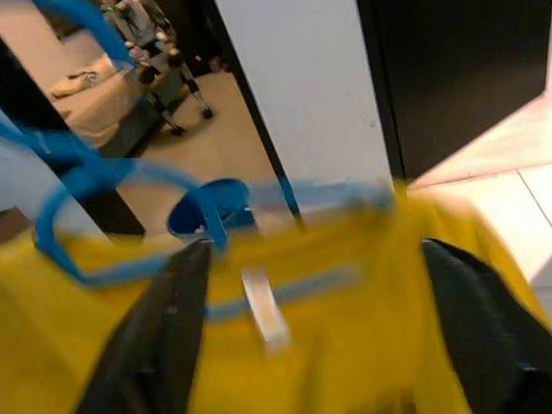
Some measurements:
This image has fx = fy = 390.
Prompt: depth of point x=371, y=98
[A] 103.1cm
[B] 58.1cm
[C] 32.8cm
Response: A

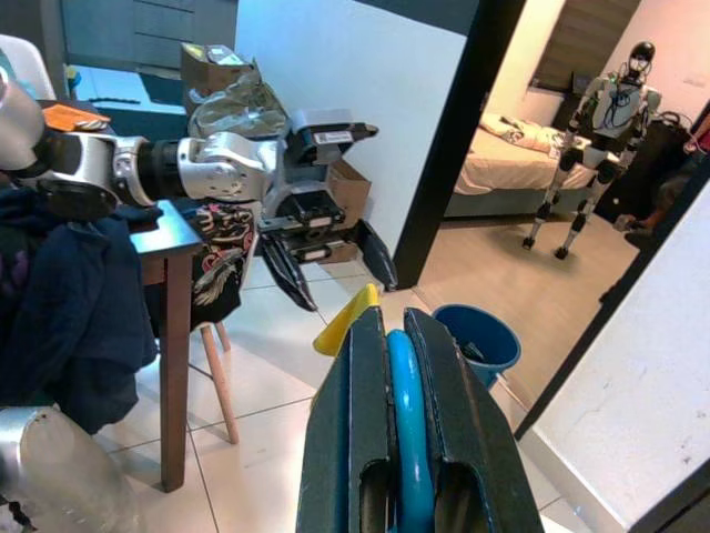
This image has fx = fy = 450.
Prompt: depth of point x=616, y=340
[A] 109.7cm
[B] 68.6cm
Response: A

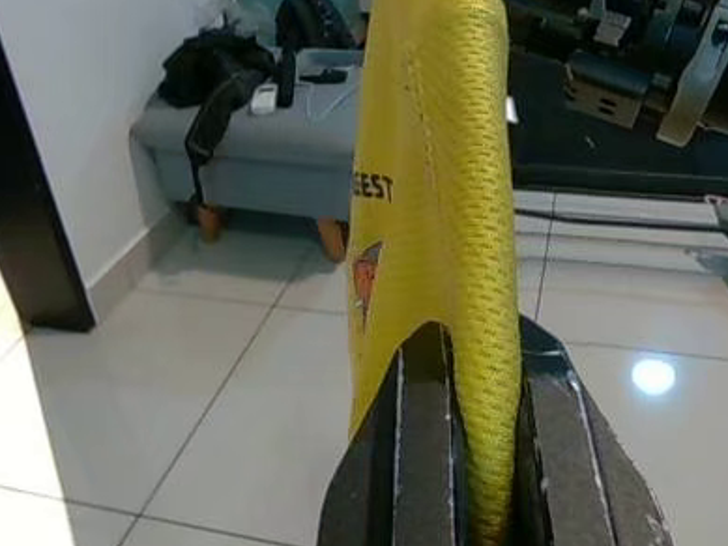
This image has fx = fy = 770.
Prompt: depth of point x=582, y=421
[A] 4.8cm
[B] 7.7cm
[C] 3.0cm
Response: B

